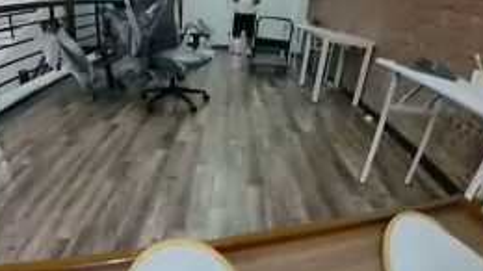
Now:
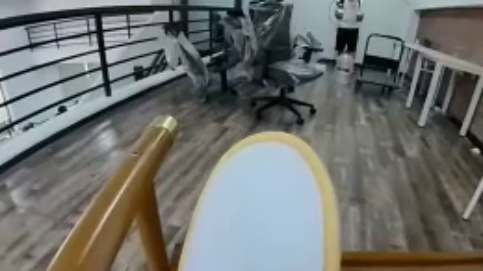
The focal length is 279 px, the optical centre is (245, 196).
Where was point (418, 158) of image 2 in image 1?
[313, 132]
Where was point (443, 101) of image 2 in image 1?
[334, 75]
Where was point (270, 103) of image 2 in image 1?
[160, 93]
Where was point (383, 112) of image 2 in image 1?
[277, 92]
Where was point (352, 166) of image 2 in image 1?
[248, 147]
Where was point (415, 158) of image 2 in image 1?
[310, 133]
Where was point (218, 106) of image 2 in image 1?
[106, 103]
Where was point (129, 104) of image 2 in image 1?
[11, 113]
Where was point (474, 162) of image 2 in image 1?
[367, 129]
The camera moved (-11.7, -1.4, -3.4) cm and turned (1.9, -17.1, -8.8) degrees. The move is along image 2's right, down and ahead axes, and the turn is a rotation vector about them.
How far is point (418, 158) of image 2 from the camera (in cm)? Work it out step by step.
Match in image 1: (313, 132)
Lens distortion: too large to triangulate
Estimated depth ≈ 207.8 cm
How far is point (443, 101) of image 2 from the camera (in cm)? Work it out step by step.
Match in image 1: (334, 75)
Lens distortion: too large to triangulate
Estimated depth ≈ 323.4 cm
